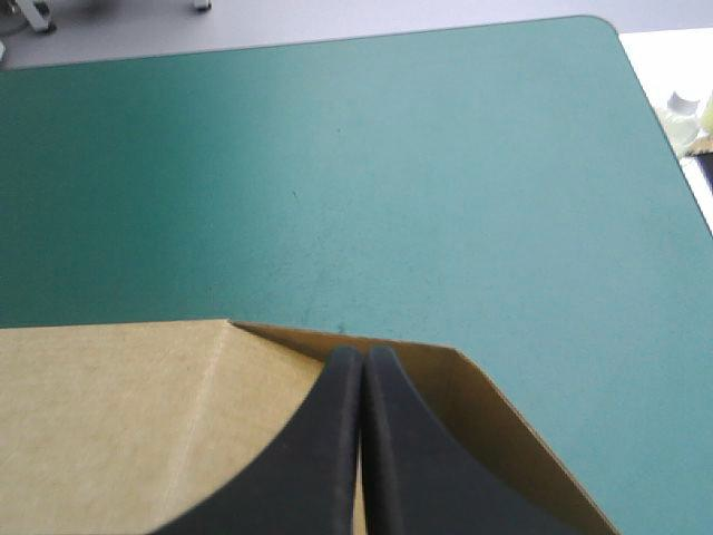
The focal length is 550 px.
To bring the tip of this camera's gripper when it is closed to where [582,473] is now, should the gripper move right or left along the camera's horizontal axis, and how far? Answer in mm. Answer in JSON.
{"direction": "right", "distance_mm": 152}

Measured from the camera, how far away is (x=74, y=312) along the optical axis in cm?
47.2

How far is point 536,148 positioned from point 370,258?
0.20 meters

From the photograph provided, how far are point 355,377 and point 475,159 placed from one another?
45.2cm

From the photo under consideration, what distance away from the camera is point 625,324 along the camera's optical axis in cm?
42.8

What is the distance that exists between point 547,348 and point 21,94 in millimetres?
617

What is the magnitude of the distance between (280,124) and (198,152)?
8.7cm

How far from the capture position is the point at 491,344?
16.82 inches

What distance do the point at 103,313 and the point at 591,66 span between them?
53.3cm

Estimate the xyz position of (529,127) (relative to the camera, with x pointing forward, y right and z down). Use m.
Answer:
(0.543, 0.171, -0.112)

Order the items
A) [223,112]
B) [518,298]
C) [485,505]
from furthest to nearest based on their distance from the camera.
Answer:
[223,112] > [518,298] > [485,505]

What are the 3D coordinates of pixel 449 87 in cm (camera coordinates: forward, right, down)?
(58.2, 9.9, -16.2)

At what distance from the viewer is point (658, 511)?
36.0cm

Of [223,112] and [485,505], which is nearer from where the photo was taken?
[485,505]

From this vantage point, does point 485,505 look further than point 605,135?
No

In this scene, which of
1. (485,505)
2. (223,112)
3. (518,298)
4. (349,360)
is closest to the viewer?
(485,505)

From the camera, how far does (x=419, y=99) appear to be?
0.58 m

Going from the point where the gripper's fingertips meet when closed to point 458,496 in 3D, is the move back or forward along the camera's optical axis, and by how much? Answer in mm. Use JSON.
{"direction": "back", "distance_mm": 55}

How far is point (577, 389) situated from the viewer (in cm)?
40.4

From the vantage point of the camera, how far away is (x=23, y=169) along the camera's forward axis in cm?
56.6

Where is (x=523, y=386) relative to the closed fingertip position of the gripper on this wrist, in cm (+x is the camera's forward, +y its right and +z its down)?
(28.6, 12.2, 7.5)

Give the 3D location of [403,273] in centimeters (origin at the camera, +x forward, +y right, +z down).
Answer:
(46.8, 4.1, 2.7)

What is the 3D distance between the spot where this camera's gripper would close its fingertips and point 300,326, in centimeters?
33.2

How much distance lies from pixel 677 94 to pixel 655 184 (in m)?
0.15

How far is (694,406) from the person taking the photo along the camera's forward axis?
1.286 ft

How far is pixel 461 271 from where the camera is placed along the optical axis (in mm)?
464

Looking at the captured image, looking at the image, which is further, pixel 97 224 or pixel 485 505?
pixel 97 224
